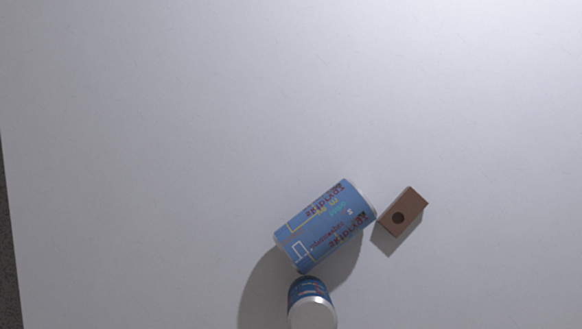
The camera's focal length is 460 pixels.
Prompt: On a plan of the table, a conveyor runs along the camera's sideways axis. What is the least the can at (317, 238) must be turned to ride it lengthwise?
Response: 38 degrees

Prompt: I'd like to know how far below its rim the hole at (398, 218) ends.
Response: 1.0 cm

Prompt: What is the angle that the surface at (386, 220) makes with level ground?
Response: 0 degrees

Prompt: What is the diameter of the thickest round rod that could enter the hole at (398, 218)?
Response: 1.7 cm

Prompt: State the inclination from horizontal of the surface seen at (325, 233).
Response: 8 degrees

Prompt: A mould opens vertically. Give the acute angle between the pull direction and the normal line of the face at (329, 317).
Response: 1 degree

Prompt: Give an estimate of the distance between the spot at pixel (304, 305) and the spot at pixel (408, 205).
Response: 20.8 cm

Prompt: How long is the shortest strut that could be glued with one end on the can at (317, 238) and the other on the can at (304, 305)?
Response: 0.6 cm

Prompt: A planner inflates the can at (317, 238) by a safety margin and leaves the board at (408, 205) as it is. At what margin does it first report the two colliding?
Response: 1.0 cm

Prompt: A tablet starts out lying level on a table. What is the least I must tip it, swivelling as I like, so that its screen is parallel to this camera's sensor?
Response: 4 degrees

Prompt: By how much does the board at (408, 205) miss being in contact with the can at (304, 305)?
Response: 10.8 cm

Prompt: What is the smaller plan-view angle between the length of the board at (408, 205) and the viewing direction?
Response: 42 degrees

